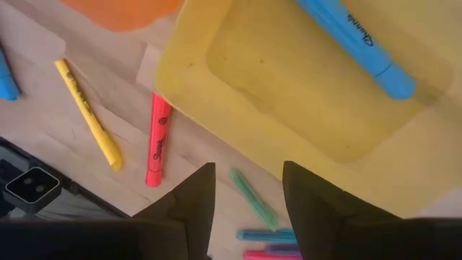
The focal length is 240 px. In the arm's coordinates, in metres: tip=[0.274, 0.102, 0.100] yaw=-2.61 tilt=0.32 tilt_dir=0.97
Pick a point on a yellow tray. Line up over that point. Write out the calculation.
Yellow tray: pixel (216, 94)
Spot straight below the gripper: (278, 94)
Error right in the image ≈ -0.056 m
Error up in the image ≈ -0.005 m
Image right, in the arm's axes = (cos(yaw), sin(yaw)) = (cos(-2.61), sin(-2.61)) = (-0.862, -0.507)
Image up, in the arm's axes = (-sin(yaw), cos(yaw)) = (0.507, -0.862)
Move = error right × image right + error up × image up = -0.056 × (-0.862, -0.507) + (-0.005) × (0.507, -0.862) = (0.046, 0.033) m
Goal = tip + move = (0.274, 0.102) + (0.046, 0.033) = (0.320, 0.135) m
Distance to move = √(0.046² + 0.033²) = 0.057 m
Lined up already (within 0.02 m)? 0.057 ≥ 0.02, so no
